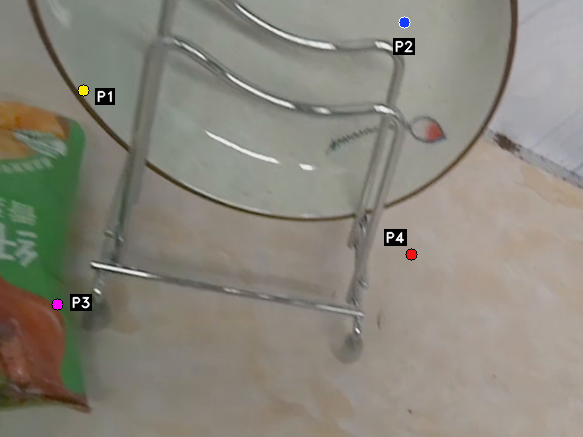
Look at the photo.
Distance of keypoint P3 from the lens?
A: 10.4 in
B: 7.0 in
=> A: 10.4 in
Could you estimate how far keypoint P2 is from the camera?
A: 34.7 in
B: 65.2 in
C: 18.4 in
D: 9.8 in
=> D: 9.8 in
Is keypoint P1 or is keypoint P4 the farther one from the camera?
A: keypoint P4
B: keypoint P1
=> A: keypoint P4
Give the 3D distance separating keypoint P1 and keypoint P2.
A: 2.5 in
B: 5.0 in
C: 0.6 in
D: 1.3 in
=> B: 5.0 in
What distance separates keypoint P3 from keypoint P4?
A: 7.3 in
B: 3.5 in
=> A: 7.3 in
